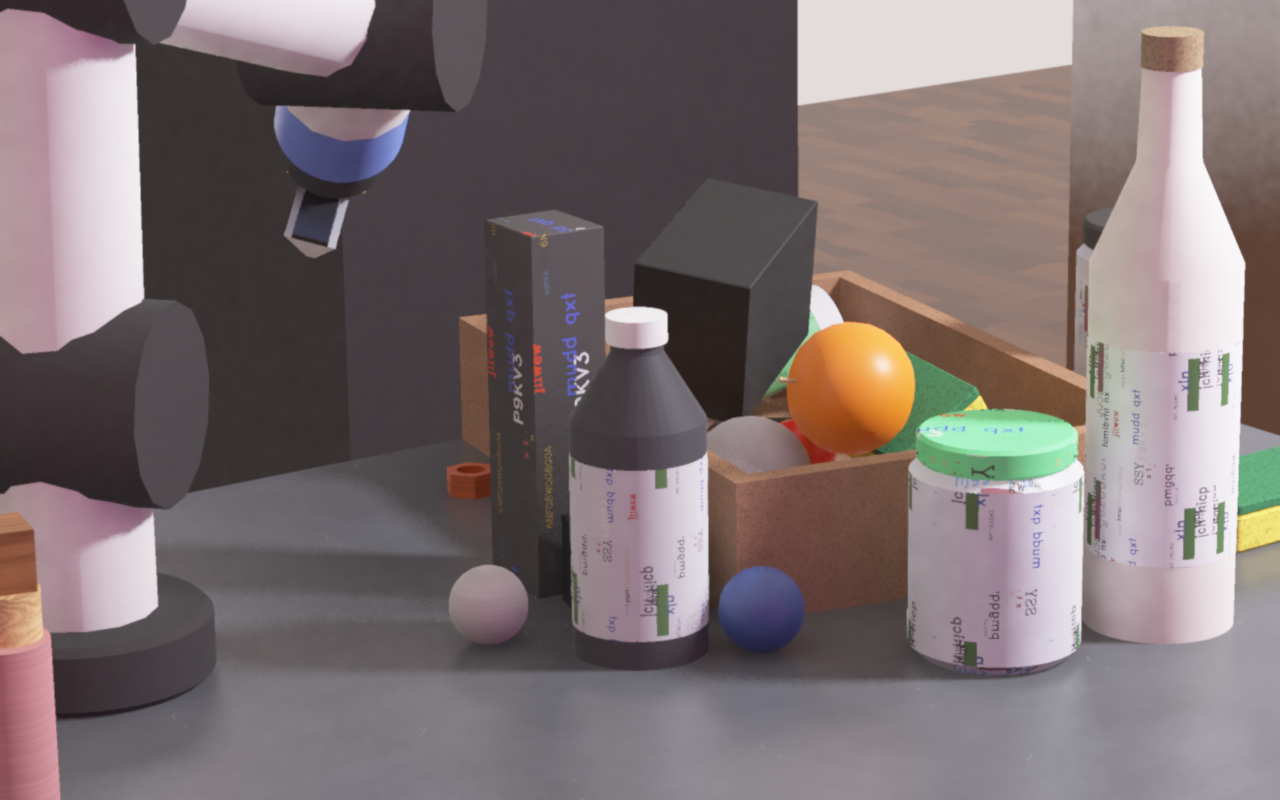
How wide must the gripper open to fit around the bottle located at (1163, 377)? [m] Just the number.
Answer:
0.07
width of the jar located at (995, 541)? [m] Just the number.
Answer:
0.08
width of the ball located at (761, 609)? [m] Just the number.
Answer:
0.04
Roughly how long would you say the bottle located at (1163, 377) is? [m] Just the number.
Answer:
0.31
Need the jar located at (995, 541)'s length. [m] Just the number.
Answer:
0.13
